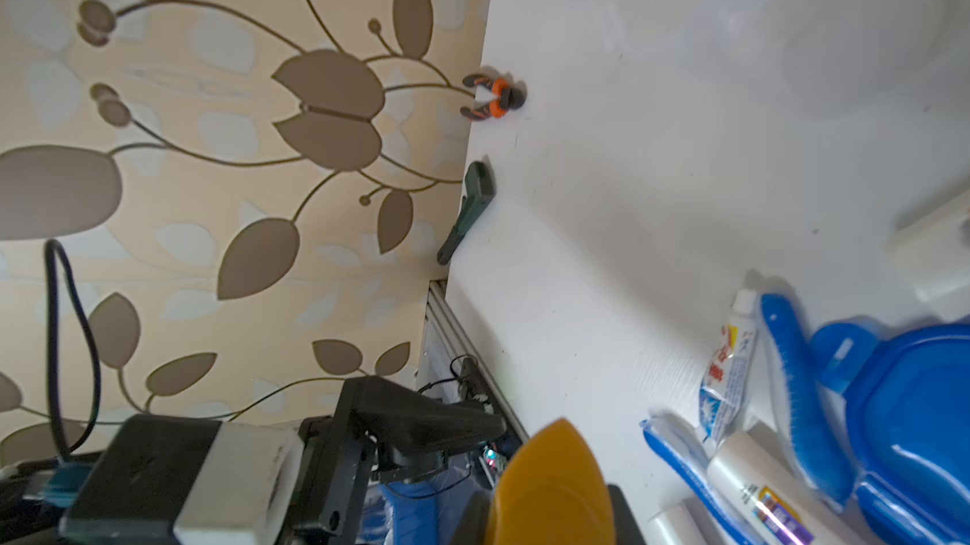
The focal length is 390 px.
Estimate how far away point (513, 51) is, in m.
0.44
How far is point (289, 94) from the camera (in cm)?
50.7
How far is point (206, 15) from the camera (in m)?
0.44
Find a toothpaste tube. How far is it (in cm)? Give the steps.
Pixel: (728, 369)
Endpoints: (710, 455), (741, 290)
Size in the image = √((741 - 710)² + (455 - 290)²) = 168 px
True size ≈ 10.2 cm
Distance = focal length · true size / size in the image = 390 · 10.2 / 168 = 23.7 cm
